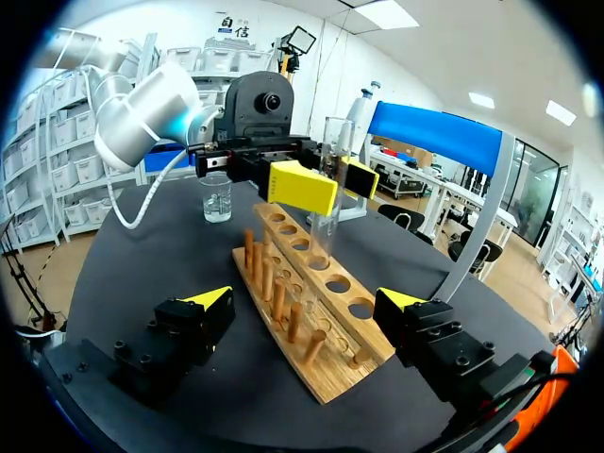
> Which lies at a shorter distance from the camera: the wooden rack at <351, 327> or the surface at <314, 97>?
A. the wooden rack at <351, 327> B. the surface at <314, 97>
A
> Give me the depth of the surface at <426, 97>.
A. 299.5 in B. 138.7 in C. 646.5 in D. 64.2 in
B
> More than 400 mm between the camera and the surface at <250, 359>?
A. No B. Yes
A
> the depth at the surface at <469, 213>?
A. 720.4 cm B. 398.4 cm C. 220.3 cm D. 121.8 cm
C
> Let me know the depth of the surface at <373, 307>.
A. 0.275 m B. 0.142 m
B
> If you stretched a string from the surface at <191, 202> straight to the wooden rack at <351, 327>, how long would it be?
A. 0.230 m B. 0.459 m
B
